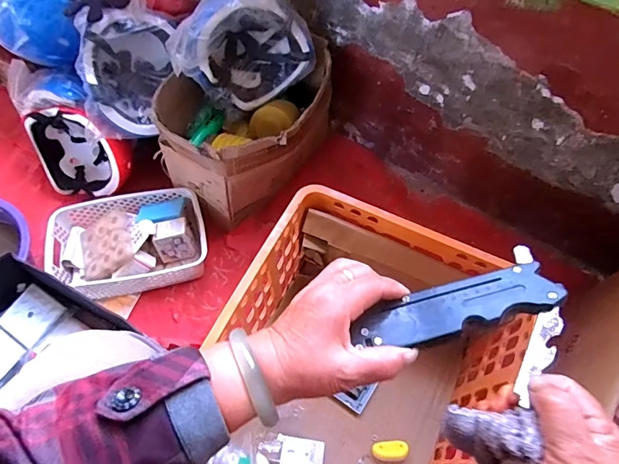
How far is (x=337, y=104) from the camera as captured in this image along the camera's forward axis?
3.328 feet

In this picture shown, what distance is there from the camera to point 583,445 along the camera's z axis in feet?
0.775

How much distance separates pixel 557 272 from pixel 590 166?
29.1 centimetres

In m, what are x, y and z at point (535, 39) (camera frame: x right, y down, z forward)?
(0.356, -0.302, 0.653)

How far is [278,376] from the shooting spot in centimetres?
28.7

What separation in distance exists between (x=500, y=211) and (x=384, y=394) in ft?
1.683

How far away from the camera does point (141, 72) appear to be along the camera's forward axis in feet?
2.890

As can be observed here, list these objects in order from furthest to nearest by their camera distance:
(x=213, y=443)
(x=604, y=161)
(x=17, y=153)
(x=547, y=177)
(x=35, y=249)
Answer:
1. (x=17, y=153)
2. (x=35, y=249)
3. (x=547, y=177)
4. (x=604, y=161)
5. (x=213, y=443)

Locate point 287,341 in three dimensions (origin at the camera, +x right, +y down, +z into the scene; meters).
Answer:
(-0.016, 0.078, 0.294)

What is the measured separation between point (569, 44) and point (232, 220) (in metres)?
0.664

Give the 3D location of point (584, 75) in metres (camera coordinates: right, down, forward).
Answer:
(0.434, -0.247, 0.654)

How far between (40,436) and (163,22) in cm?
78.3

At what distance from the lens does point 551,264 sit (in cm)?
96.1

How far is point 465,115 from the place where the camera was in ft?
2.714

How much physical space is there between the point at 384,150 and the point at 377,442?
2.137ft

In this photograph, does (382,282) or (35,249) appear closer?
(382,282)

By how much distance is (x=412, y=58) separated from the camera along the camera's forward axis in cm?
80.3

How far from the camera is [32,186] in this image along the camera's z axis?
1.007 meters

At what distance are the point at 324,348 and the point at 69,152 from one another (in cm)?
92.6

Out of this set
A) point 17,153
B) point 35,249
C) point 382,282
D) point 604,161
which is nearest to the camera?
point 382,282

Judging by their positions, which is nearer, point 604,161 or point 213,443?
point 213,443

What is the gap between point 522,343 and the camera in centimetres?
57.4
